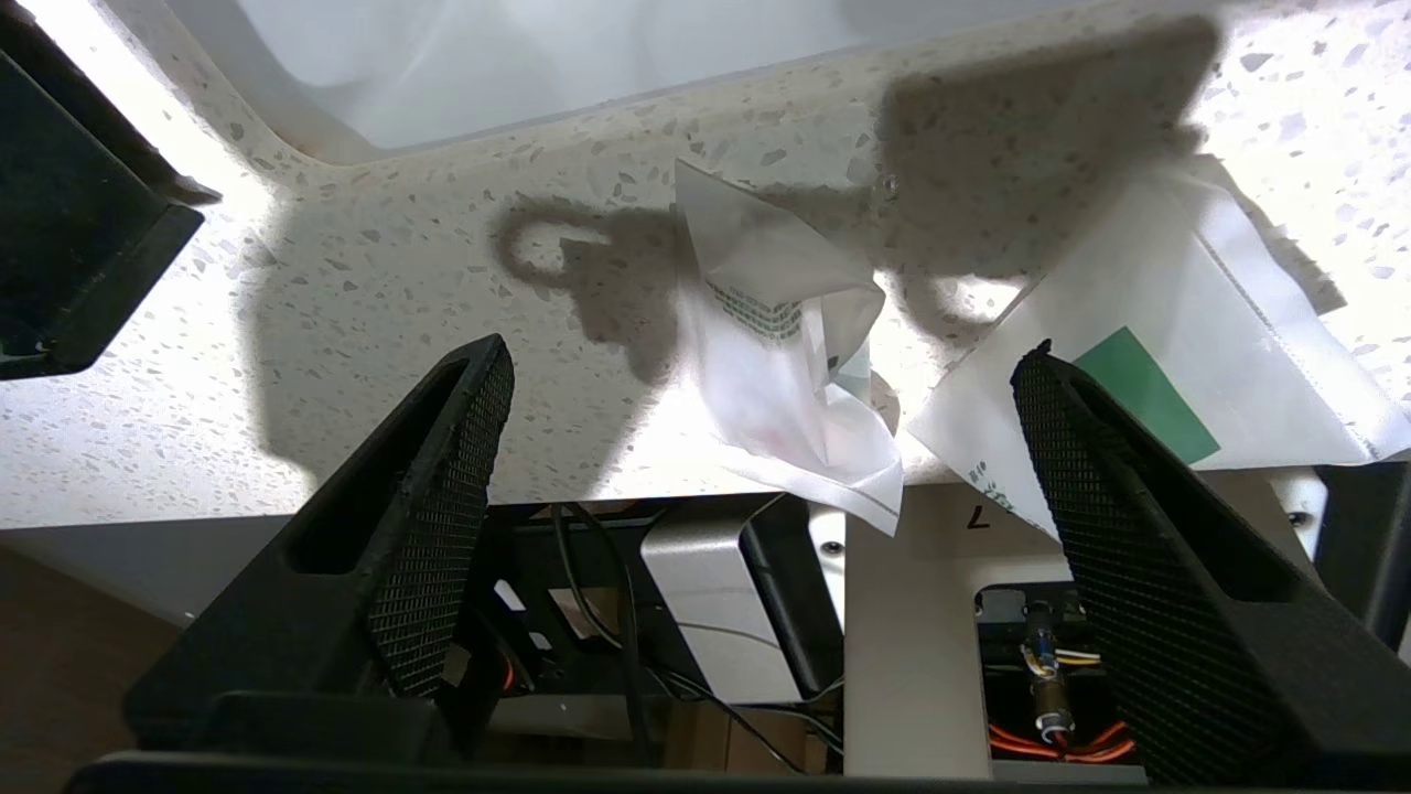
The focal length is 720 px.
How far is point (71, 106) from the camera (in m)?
0.15
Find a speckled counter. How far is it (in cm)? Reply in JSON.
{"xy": [441, 276], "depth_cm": 17.8}
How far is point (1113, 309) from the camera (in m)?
0.14
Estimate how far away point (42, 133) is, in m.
0.14
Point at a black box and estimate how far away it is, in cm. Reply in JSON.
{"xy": [65, 253], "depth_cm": 13.8}
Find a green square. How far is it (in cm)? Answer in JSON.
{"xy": [1145, 390], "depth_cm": 13.6}
